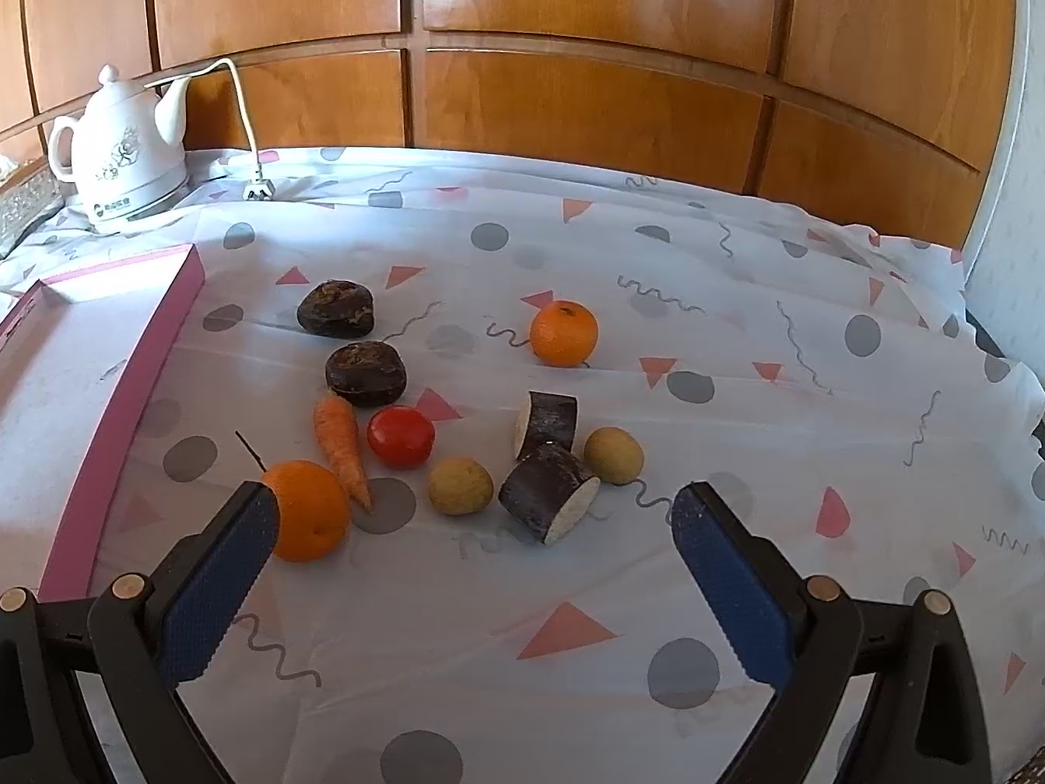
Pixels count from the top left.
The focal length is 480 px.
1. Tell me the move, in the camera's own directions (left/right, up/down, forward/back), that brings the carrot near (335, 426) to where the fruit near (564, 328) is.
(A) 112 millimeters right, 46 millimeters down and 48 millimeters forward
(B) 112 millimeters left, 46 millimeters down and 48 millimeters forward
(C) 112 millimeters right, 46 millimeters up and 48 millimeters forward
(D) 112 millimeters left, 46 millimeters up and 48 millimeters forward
(C) 112 millimeters right, 46 millimeters up and 48 millimeters forward
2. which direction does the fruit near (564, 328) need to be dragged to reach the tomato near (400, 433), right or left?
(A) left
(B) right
(A) left
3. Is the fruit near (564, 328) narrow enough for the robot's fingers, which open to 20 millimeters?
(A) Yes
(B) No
(B) No
